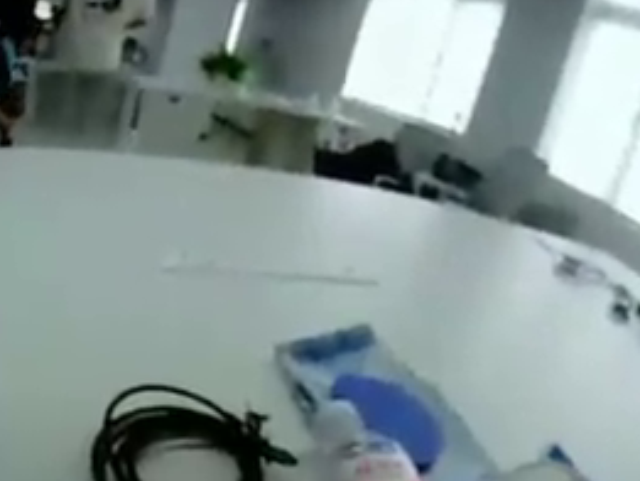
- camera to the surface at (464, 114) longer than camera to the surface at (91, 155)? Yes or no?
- yes
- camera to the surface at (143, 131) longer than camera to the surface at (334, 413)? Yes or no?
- yes
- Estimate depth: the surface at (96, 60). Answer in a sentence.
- The distance from the camera to the surface at (96, 60) is 2.41m.
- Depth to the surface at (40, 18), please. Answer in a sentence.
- The range from the camera to the surface at (40, 18) is 2.31m.
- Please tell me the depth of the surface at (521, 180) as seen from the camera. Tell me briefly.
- The depth at the surface at (521, 180) is 2.25m.
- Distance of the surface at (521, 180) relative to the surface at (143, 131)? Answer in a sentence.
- The surface at (143, 131) and the surface at (521, 180) sit about 2.16m from each other.
